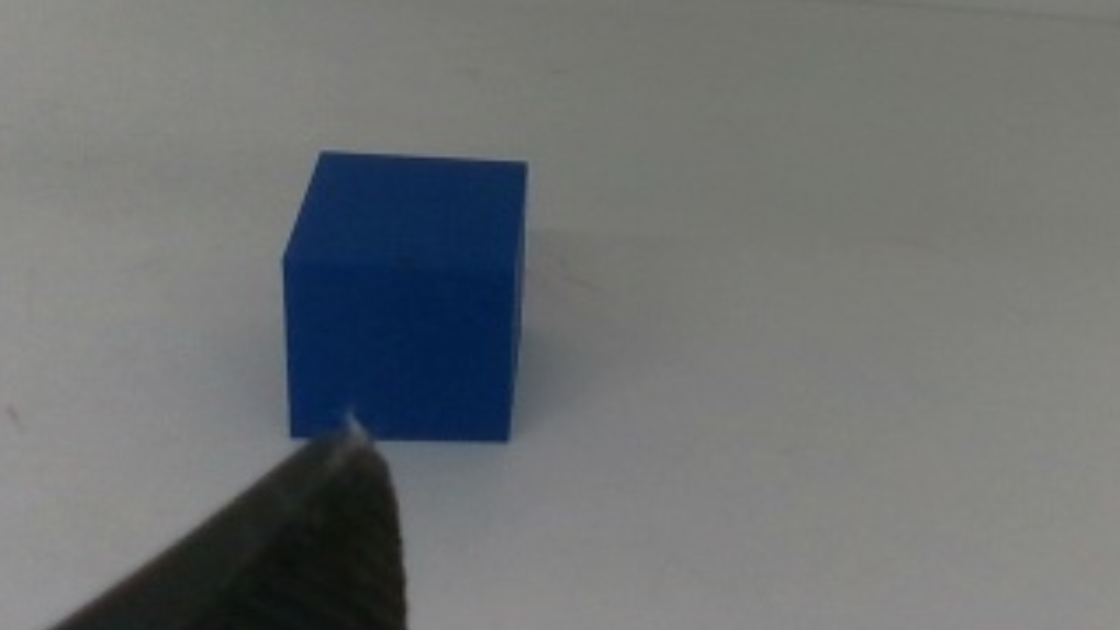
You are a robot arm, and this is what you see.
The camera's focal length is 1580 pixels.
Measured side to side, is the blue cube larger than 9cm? Nope
